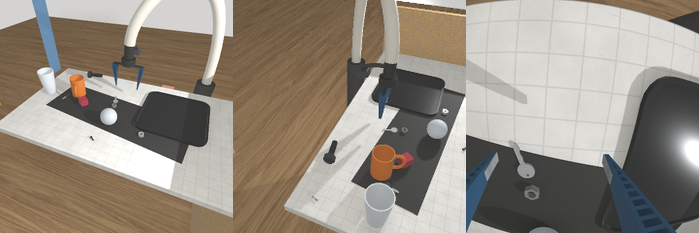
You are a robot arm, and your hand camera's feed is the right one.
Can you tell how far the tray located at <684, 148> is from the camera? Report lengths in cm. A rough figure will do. Its depth is about 21 cm.
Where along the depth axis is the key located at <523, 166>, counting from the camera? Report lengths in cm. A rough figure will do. I'd say 19 cm.
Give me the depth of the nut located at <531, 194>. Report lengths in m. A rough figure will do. About 0.21 m from the camera.
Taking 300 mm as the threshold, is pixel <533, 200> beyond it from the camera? No
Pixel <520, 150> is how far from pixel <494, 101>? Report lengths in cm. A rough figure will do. Approximately 7 cm.
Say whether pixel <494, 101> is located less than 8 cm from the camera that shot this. No
